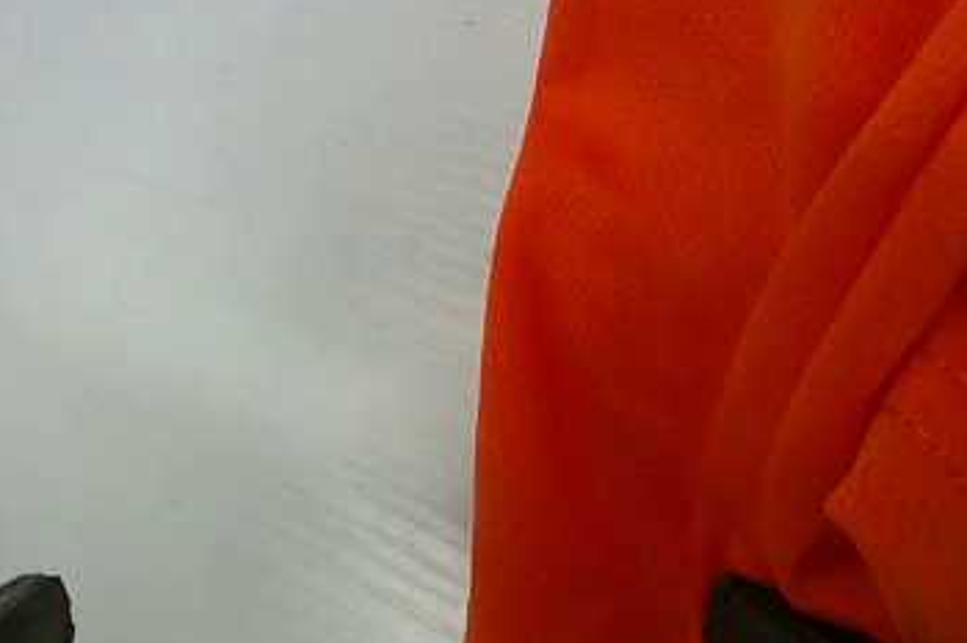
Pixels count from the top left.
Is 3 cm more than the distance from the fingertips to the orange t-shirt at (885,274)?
No.
